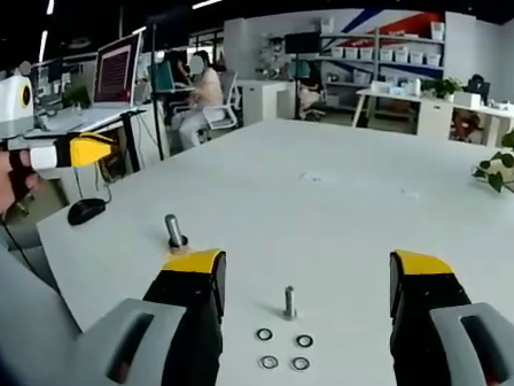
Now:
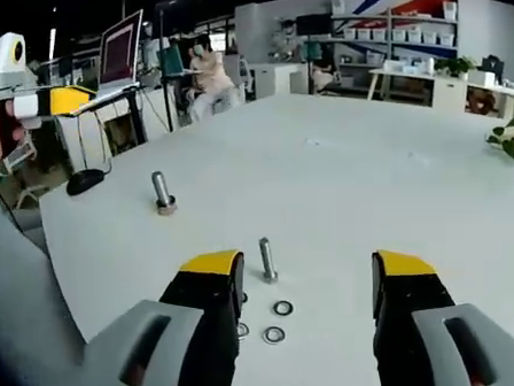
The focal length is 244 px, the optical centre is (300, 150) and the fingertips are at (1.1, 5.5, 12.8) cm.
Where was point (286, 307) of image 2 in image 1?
[307, 340]
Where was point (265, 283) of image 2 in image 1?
[286, 320]
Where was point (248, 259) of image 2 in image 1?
[269, 300]
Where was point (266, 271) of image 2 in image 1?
[287, 310]
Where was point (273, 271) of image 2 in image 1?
[293, 310]
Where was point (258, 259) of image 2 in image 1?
[281, 301]
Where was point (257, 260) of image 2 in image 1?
[279, 302]
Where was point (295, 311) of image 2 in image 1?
[315, 343]
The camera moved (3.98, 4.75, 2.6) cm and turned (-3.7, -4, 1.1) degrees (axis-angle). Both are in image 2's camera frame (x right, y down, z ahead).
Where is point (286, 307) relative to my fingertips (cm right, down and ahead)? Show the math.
Same point in image 1: (307, 340)
Lens distortion: too large to triangulate
Depth: about 19.5 cm
Right of the camera: about -1.3 cm
Down from the camera: about 14.8 cm
Offset = (right, down, depth) - fingertips = (-1.3, 14.8, 19.5) - (1.1, 5.5, 12.8) = (-2.4, 9.3, 6.7) cm
Between the fingers? no
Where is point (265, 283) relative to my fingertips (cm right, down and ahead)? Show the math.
Same point in image 1: (286, 320)
Lens distortion: large, but it mostly cancels out here
Without the rotation = (286, 320) rotated by (3.7, 4, -1.1) degrees = (306, 297)
Shift in x = 306 - 265 = 41 px
Pixels from centre = 306 - 300 = 6 px
Depth = (focal length * move right - pixels from centre * move ahead) / shift = (244 * 3.98 - 6 * 2.6) / 41 = (971.12 - 15.6) / 41 = 955.52 / 41 = 23.3 cm
Right of the camera: about -3.8 cm
Down from the camera: about 14.3 cm
Offset = (right, down, depth) - fingertips = (-3.8, 14.3, 23.3) - (1.1, 5.5, 12.8) = (-4.9, 8.8, 10.5) cm
Between the fingers? no
